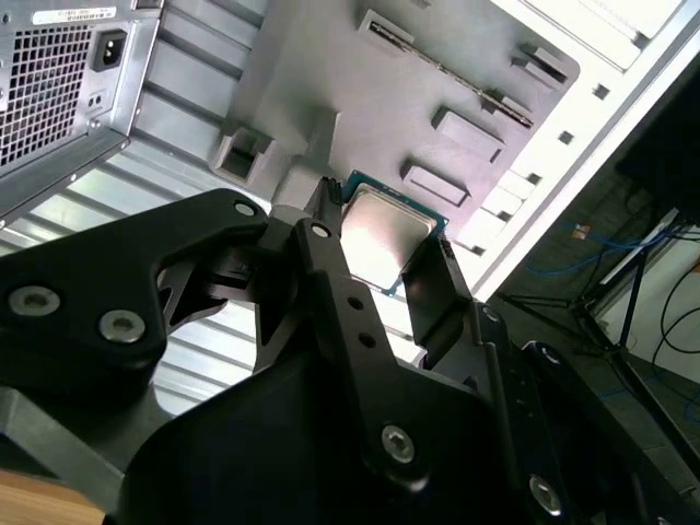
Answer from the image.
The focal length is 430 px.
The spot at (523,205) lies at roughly 37.8 cm from the camera.
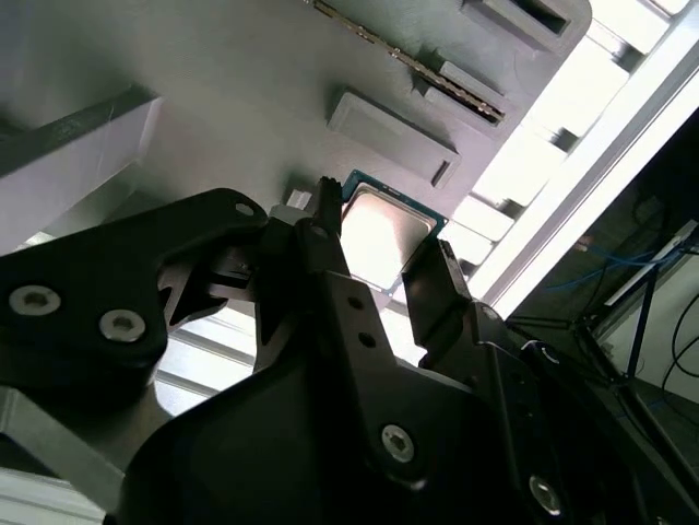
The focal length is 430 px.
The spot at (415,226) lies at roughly 14.6 cm from the camera.
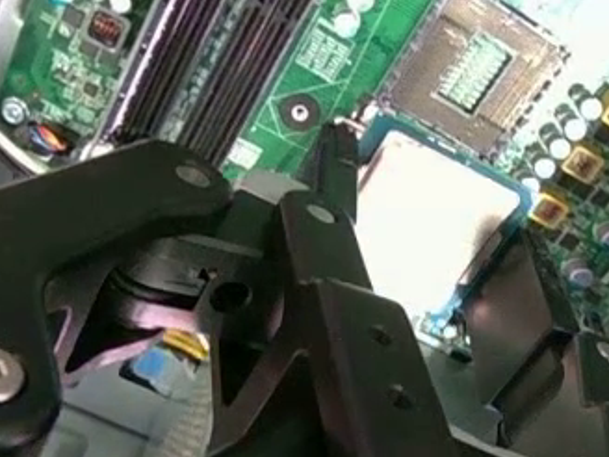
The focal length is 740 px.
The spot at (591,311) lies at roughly 25.1 cm from the camera.
